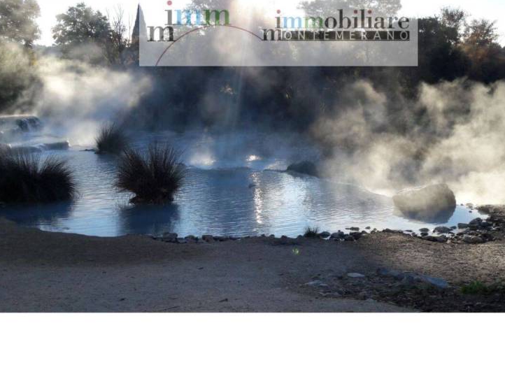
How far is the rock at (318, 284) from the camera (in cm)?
437.5
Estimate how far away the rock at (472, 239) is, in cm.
616.0
